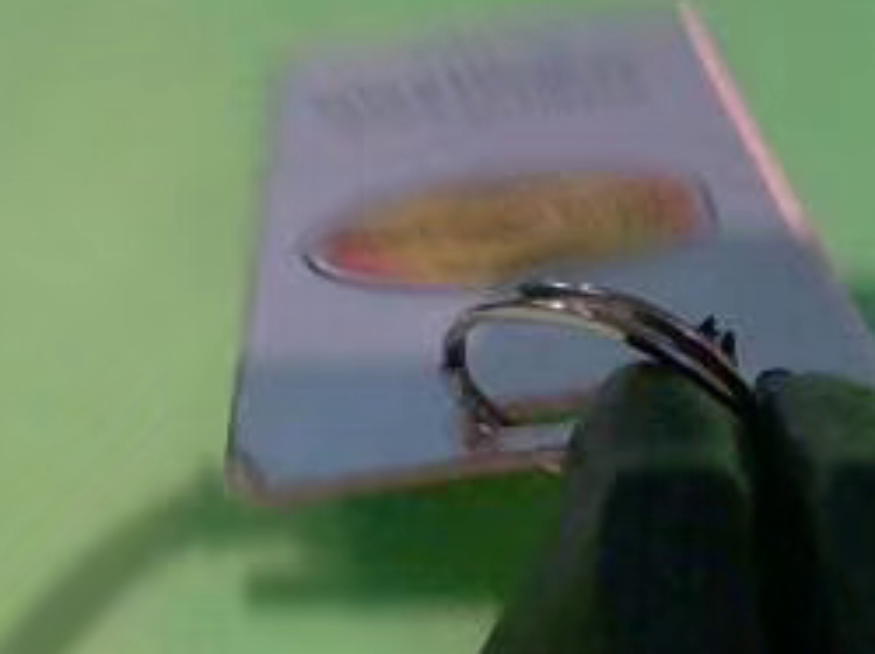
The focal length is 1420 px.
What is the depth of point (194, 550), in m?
0.13
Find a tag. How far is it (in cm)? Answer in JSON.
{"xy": [512, 246], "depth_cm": 14.3}
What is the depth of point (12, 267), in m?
0.14
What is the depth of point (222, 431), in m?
0.14
